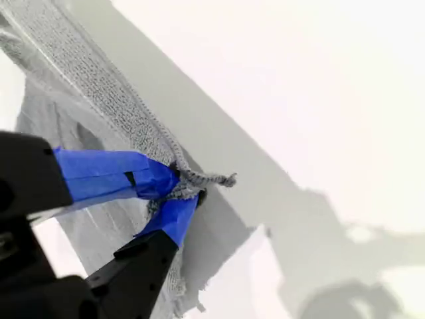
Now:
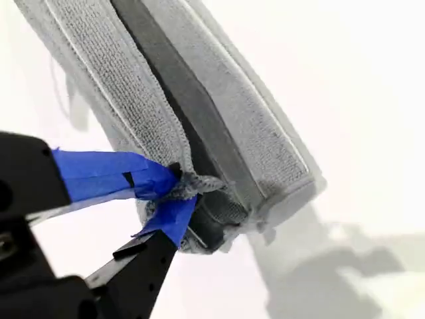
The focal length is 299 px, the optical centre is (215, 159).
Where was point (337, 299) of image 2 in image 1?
out of view
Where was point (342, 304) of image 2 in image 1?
out of view
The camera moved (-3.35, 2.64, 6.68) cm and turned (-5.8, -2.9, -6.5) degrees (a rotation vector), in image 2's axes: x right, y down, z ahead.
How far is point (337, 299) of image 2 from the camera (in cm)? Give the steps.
Match in image 1: out of view, so can't triangulate
Depth by eye ≈ 15.4 cm
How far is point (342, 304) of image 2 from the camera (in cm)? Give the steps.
Match in image 1: out of view, so can't triangulate
Depth by eye ≈ 15.3 cm
